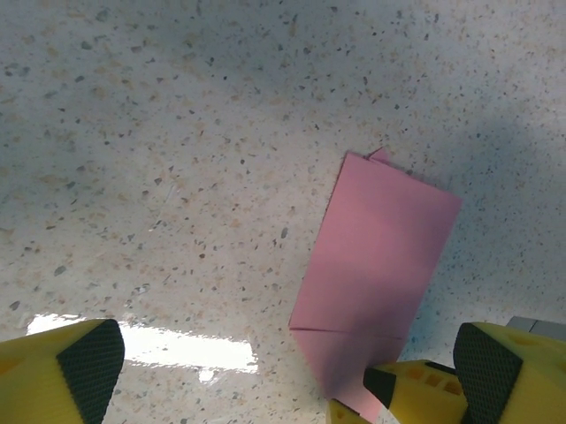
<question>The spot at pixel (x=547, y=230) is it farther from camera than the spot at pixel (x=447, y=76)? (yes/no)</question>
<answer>yes</answer>
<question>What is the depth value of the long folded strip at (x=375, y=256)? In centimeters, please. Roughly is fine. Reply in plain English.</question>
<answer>Seen from the camera, the long folded strip at (x=375, y=256) lies at a depth of 20 cm.</answer>
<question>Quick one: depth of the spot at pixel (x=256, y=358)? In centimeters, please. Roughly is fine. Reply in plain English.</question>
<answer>The spot at pixel (x=256, y=358) is at a depth of 18 cm.</answer>
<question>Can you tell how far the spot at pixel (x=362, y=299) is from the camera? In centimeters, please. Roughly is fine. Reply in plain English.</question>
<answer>From the lens, the spot at pixel (x=362, y=299) is about 21 cm away.</answer>
